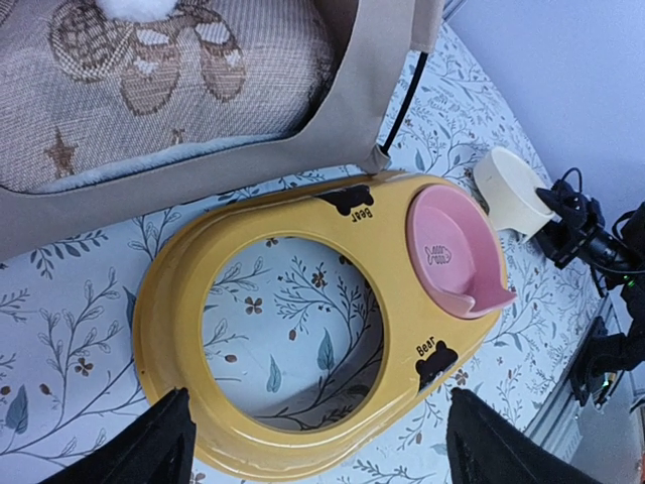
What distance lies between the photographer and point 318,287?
27.0 cm

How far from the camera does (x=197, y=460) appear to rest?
18.3 centimetres

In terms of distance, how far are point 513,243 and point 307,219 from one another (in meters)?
0.331

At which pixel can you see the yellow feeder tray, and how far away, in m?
(172, 334), 0.178 m

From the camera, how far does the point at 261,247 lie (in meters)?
0.261

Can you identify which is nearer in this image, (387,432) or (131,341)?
(131,341)

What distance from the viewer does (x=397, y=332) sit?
0.777 feet

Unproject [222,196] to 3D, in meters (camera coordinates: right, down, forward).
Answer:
(-0.076, -0.032, 0.262)

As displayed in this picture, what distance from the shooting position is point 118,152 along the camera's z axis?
17.4cm

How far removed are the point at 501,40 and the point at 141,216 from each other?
0.778 metres

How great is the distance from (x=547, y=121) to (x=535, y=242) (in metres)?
0.320

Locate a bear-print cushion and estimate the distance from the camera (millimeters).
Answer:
(152, 91), 161 millimeters

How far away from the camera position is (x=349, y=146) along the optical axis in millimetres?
280

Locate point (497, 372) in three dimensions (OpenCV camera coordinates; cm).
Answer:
(19.6, 14.9, 32.4)

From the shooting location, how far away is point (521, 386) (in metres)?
0.334

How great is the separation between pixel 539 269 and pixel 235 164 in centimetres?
44.5

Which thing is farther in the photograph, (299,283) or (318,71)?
(299,283)

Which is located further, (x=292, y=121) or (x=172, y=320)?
(x=292, y=121)

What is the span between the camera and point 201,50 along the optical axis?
0.545ft
